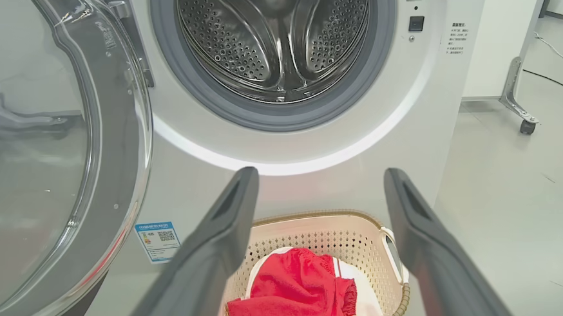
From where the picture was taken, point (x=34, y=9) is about 26 cm away.
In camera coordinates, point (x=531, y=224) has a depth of 68 cm.
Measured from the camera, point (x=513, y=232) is 67 cm away.
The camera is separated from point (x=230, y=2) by 76 cm.
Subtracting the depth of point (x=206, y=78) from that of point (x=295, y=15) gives 27 cm.
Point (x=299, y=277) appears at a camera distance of 49 cm.
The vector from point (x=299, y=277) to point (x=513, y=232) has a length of 54 cm.
